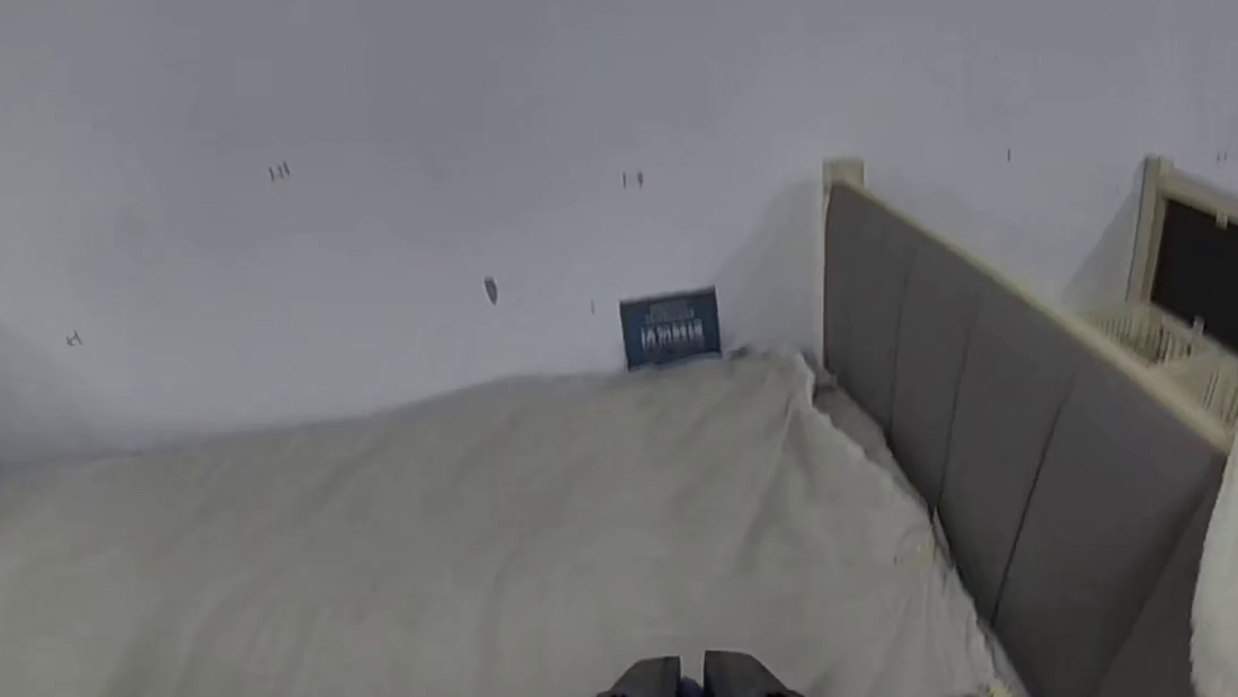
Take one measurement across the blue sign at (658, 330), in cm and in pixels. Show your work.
Physical span ≈ 17.7 cm
Edge pixels: (624, 336), (719, 322)
Apparent span = √((719 − 624)² + (336 − 322)²) = 96 px
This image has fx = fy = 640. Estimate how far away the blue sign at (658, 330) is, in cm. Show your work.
Depth = focal length × physical span ÷ apparent span = 640 × 17.7 ÷ 96 = 118.0 cm
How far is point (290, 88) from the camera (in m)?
0.841
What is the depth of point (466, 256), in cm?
104.3
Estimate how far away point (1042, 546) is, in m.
0.505
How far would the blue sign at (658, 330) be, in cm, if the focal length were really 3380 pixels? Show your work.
Depth = focal length × physical span ÷ apparent span = 3380 × 17.7 ÷ 96 = 623.2 cm
